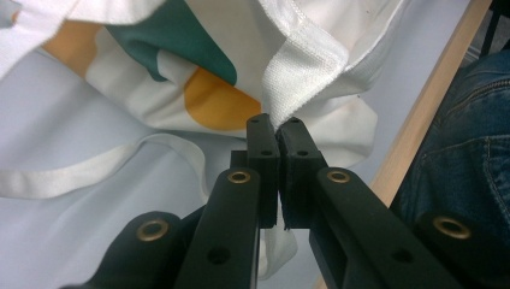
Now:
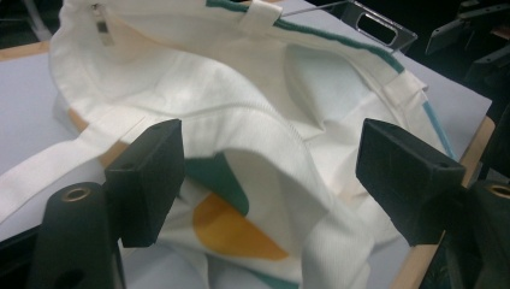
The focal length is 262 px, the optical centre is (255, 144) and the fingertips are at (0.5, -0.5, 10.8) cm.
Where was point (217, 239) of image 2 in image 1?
[213, 116]
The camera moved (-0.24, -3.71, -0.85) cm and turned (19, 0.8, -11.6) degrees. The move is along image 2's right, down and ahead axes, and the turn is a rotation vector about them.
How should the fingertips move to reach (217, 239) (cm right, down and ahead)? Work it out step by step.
In image 1: (213, 116)
Lens distortion: small
Without the rotation = (213, 116) rotated by (-19, -0.8, 11.6) degrees = (206, 195)
Shift in y = 195 - 239 = -44 px
Pixels from centre = 195 - 144 = 51 px
Depth = (focal length * move down - pixels from centre * move ahead) / shift = (262 * (-3.71) - 51 * (-0.85)) / (-44) = (-972.02 - (-43.35)) / (-44) = -928.67 / (-44) = 21.1 cm
Right of the camera = (x - centre x) * depth / focal length = (217 - 255) * 21.1 / 262 = -3.1 cm
Down from the camera = (y - centre y) * depth / focal length = (239 - 144) * 21.1 / 262 = 7.7 cm
Offset = (right, down, depth) - fingertips = (-3.1, 7.7, 21.1) - (0.5, -0.5, 10.8) = (-3.6, 8.2, 10.3) cm
Between the fingers? no
